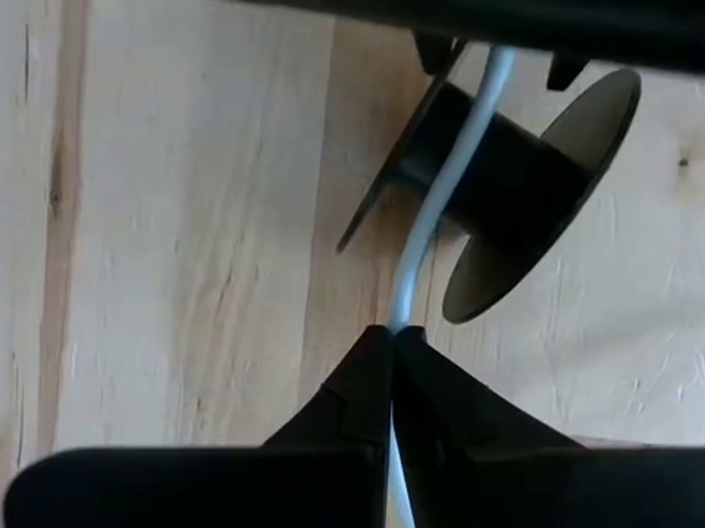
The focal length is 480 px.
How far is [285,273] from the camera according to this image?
0.491 feet

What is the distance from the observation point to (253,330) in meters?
0.151

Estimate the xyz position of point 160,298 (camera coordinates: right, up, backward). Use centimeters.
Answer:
(-6.2, -1.1, -15.1)

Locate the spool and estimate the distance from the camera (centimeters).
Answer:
(498, 162), 10.2 centimeters

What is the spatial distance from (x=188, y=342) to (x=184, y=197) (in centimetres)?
4.6

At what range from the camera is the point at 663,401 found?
0.491 feet

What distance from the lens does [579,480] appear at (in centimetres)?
3.5

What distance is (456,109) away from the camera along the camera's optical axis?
105mm

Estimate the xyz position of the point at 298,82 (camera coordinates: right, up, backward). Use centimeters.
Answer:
(-1.6, 5.6, -14.5)

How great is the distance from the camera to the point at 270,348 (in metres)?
0.152

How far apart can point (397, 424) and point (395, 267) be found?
0.067 meters

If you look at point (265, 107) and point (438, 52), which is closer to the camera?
point (438, 52)

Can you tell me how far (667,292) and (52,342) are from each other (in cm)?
19.7

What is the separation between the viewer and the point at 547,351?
14.9cm

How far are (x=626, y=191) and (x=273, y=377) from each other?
0.124 meters

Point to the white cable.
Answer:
(403, 299)

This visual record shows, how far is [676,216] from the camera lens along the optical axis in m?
0.145

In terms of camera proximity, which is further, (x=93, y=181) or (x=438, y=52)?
(x=93, y=181)
